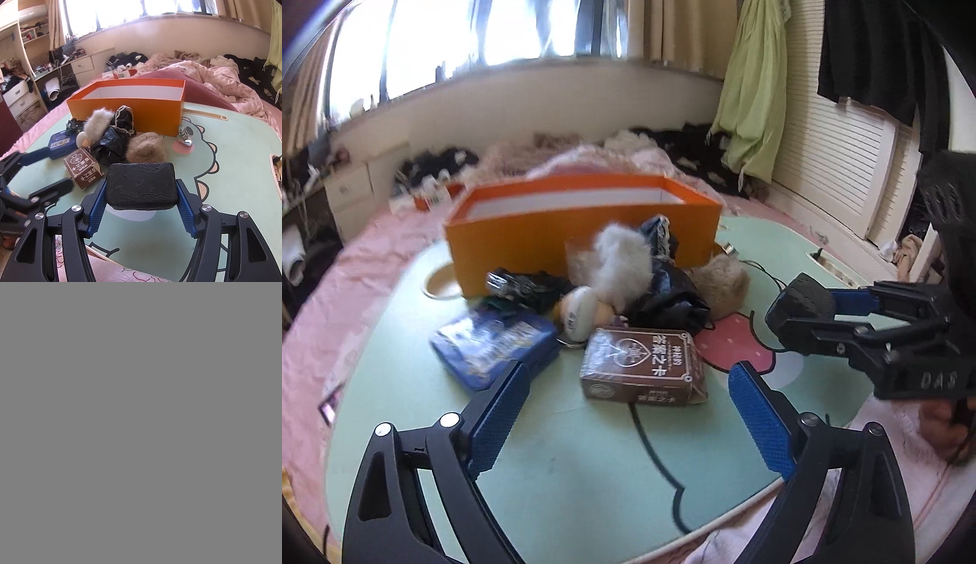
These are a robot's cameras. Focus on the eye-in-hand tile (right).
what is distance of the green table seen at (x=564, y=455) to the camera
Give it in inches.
5.6 in
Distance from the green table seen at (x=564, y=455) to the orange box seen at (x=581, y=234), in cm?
19.7 cm
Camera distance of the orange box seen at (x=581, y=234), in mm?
259 mm
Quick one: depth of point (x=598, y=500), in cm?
12.0 cm
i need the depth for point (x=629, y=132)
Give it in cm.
118.7 cm
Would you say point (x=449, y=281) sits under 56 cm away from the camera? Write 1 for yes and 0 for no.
1
